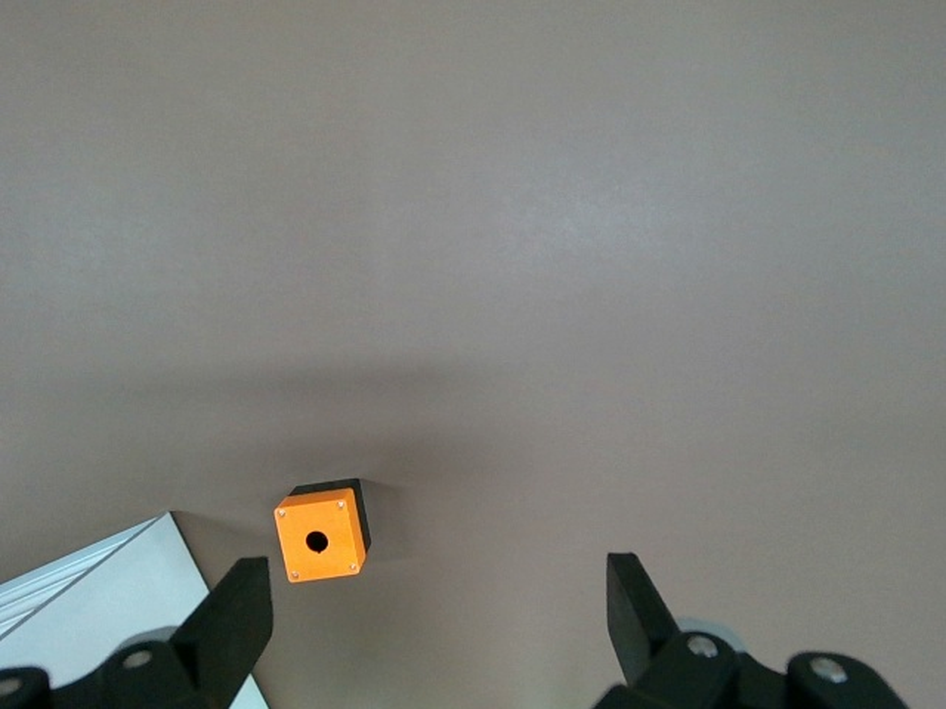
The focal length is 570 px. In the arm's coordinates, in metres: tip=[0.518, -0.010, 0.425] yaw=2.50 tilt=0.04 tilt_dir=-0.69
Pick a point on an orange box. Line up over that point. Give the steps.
Orange box: pixel (320, 520)
Going straight down, the gripper lands at: (478, 367)
Gap right in the picture ≈ -0.154 m
Gap up in the picture ≈ -0.140 m
Picture right, in the arm's axes = (cos(yaw), sin(yaw)) = (cos(2.50), sin(2.50)) = (-0.801, 0.598)
Picture up, in the arm's axes = (-sin(yaw), cos(yaw)) = (-0.598, -0.801)
Move = gap right * picture right + gap up * picture up = -0.154 * (-0.801, 0.598) + (-0.140) * (-0.598, -0.801) = (0.207, 0.020) m
Goal = tip + move = (0.518, -0.010) + (0.207, 0.020) = (0.725, 0.010) m
Length of the move = sqrt(0.207^2 + 0.020^2) = 0.208 m
Lined up before moving (within 0.02 m)? 0.208 >= 0.02, so no
